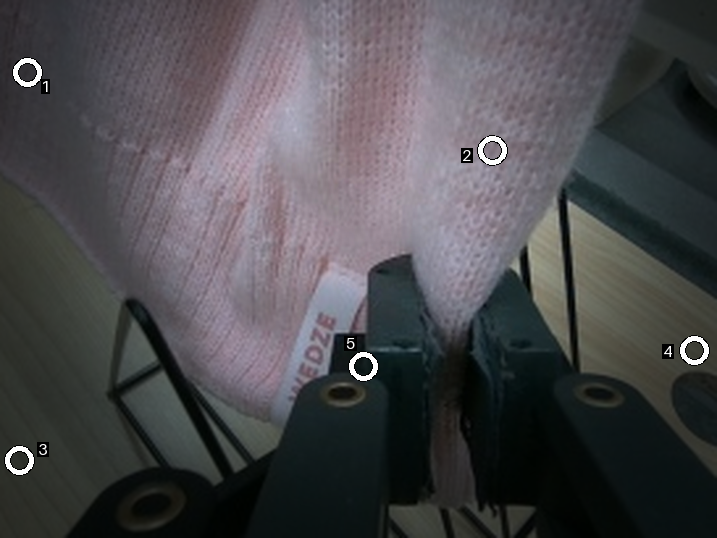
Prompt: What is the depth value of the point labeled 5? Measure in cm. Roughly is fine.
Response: It's 9 cm away.

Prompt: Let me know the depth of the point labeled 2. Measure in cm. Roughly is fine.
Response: About 7 cm.

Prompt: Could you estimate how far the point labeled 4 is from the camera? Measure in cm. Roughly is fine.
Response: Close to 35 cm.

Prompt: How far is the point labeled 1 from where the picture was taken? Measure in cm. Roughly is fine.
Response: Depth: 14 cm.

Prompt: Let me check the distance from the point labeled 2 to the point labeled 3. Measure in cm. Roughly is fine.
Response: Just about 29 cm.

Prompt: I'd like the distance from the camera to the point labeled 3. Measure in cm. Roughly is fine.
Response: 28 cm from the camera.

